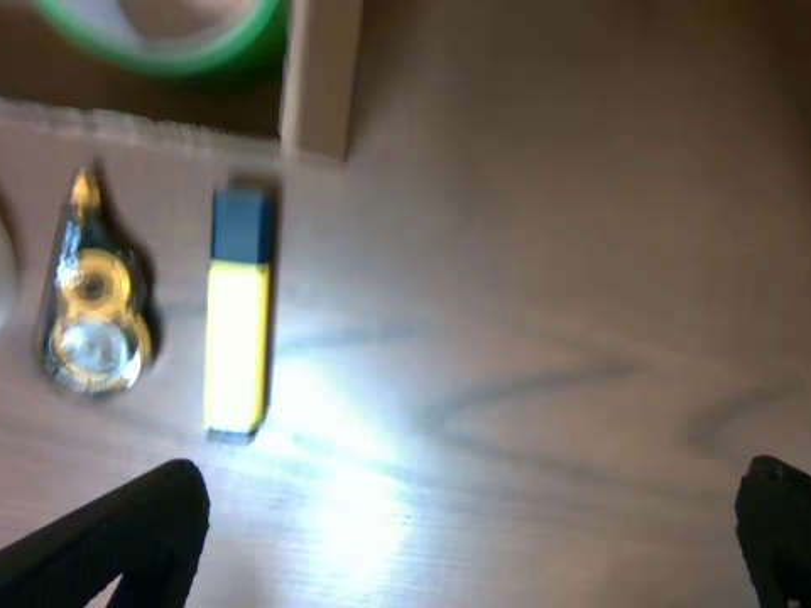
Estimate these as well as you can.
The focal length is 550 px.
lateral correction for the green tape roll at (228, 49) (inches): 3.4 left
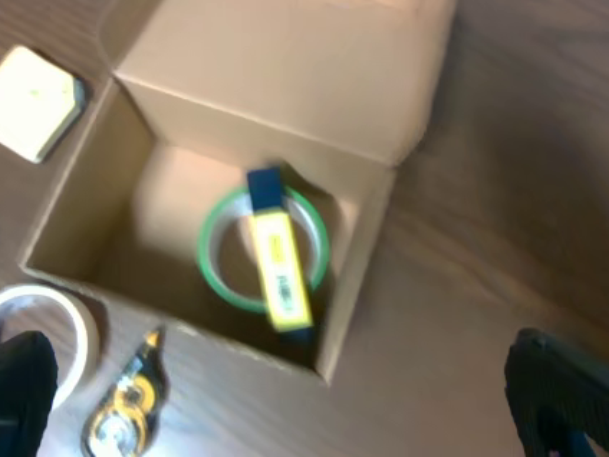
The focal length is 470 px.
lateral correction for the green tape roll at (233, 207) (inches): 1.3 left
